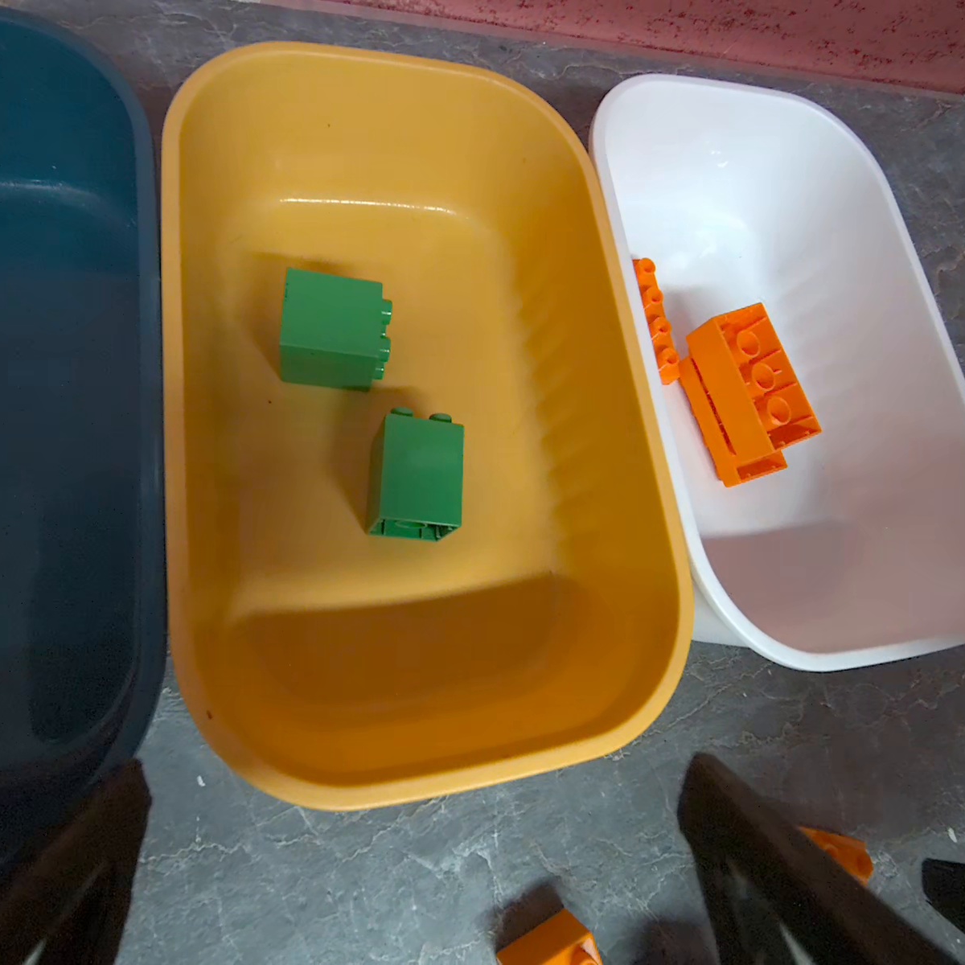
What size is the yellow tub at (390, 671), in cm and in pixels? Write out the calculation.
Actual size ≈ 24.5 cm
Opposite edges: (405, 57), (439, 793)
Size in pixels = √((439 - 405)² + (793 - 57)²) = 737 px
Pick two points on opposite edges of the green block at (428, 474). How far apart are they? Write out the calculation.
Actual size ≈ 3.5 cm
Opposite edges: (370, 471), (462, 477)
Size in pixels = √((462 - 370)² + (477 - 471)²) = 92 px
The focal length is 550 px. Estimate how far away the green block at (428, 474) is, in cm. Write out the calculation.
Depth = focal length · actual size / size in pixels = 550 · 3.5 / 92 = 20.9 cm
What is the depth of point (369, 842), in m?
0.200
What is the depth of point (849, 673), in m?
0.267
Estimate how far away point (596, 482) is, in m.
0.221
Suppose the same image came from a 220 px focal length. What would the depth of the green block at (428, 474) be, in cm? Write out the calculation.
Depth = focal length · actual size / size in pixels = 220 · 3.5 / 92 = 8.4 cm
